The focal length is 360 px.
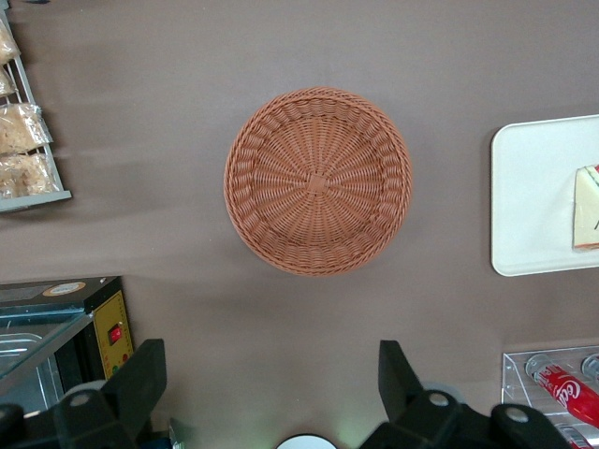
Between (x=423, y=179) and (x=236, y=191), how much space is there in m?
0.32

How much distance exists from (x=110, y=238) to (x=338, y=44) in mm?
506

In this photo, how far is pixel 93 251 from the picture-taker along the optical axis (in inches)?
25.23

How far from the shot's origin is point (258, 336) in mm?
677

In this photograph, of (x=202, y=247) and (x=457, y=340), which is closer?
(x=202, y=247)

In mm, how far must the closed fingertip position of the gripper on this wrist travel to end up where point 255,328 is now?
532

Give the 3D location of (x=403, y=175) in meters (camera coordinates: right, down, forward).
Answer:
(0.158, -0.084, 0.562)

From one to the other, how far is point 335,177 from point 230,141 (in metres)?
0.18

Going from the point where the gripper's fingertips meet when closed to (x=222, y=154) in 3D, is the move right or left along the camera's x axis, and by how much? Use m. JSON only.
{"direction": "left", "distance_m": 0.121}

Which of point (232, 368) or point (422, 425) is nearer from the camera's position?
point (422, 425)

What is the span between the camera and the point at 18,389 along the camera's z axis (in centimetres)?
54.7

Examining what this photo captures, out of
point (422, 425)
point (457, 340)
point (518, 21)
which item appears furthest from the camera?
point (457, 340)

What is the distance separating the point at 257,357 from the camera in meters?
0.69

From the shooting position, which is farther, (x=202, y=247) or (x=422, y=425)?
(x=202, y=247)

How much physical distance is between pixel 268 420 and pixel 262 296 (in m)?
0.26

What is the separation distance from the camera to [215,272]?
65.0cm

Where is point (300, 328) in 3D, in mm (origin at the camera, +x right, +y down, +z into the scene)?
(-2, 185, 674)

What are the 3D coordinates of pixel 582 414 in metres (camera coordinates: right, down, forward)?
(0.451, 0.299, 0.584)

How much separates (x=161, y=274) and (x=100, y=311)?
0.11 metres

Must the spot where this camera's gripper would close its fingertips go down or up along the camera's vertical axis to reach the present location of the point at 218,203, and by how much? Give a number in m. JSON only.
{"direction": "up", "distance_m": 0.097}

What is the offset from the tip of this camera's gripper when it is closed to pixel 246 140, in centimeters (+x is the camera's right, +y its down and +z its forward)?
(-7.3, -18.9, 39.4)

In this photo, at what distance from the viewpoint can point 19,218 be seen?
0.63 meters

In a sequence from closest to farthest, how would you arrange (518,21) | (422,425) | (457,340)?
1. (422,425)
2. (518,21)
3. (457,340)

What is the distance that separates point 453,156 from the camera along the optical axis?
0.61m

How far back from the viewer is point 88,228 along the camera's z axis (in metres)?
0.63

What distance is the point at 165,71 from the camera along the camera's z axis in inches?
22.82

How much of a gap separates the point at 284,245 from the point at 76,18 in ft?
1.59
